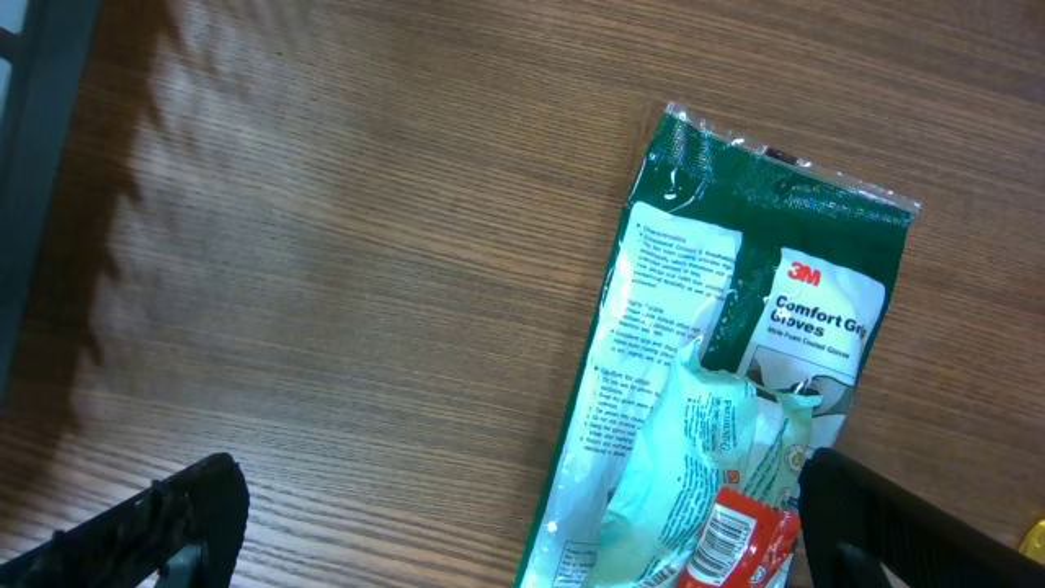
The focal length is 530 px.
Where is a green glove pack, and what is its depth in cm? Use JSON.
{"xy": [753, 270], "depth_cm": 24.1}
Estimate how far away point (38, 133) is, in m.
0.223
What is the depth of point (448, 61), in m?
0.244
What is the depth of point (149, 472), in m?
0.241
